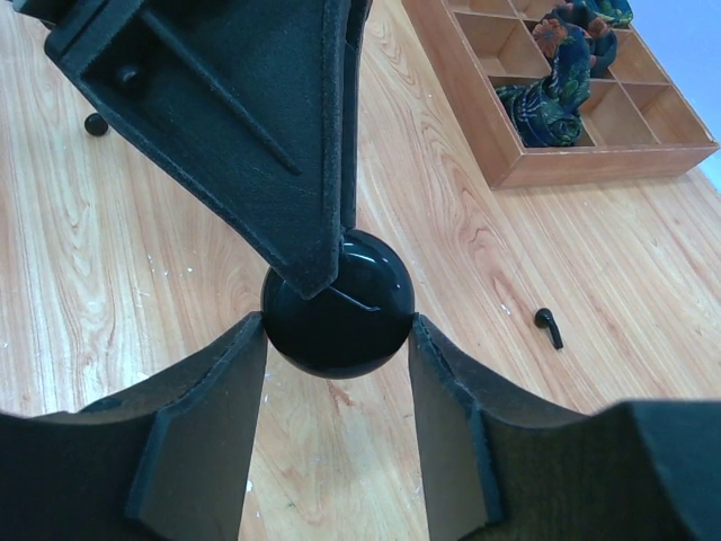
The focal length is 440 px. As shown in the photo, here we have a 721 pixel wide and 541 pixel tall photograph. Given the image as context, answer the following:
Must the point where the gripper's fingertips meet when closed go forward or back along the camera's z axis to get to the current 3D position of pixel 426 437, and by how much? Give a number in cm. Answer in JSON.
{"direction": "back", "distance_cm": 3.3}

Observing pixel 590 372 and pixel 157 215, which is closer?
pixel 157 215

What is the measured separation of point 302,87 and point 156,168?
239 mm

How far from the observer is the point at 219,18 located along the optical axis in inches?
4.00

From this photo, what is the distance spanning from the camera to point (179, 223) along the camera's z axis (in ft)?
0.961

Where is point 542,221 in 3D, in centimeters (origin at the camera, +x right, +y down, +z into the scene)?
(16.6, -4.1, 39.2)

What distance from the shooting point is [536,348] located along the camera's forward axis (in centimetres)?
32.9

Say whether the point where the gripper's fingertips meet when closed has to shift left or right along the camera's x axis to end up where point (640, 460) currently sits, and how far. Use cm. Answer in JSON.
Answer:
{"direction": "right", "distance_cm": 3.0}

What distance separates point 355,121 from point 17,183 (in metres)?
0.254

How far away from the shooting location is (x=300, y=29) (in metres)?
0.102

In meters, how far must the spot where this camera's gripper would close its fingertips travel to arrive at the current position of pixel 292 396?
0.132

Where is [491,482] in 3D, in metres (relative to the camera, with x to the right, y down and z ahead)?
(0.019, 0.031, 0.062)

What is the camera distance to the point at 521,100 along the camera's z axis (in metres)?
0.373

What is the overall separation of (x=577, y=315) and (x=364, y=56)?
30.6 centimetres

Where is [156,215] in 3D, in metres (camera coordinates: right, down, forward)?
(-0.134, -0.034, 0.290)

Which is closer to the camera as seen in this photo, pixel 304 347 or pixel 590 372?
pixel 304 347

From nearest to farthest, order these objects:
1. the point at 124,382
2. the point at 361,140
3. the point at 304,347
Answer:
1. the point at 304,347
2. the point at 124,382
3. the point at 361,140

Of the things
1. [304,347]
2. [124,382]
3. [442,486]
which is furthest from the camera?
[124,382]

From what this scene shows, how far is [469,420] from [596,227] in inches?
15.71

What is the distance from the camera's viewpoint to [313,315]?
0.440 ft

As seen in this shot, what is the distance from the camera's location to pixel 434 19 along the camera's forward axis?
0.433m

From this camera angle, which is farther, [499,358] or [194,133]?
[499,358]

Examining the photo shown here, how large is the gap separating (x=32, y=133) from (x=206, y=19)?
0.267 metres

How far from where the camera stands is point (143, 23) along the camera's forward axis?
9.4 cm

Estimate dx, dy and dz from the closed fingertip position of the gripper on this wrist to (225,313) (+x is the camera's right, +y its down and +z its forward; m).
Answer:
(-0.076, 0.009, 0.125)

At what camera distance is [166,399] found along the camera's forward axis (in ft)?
0.254
